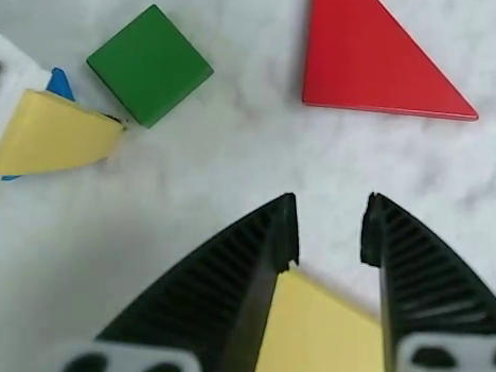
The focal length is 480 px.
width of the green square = 0.034 metres
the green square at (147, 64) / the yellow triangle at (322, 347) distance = 0.127 metres
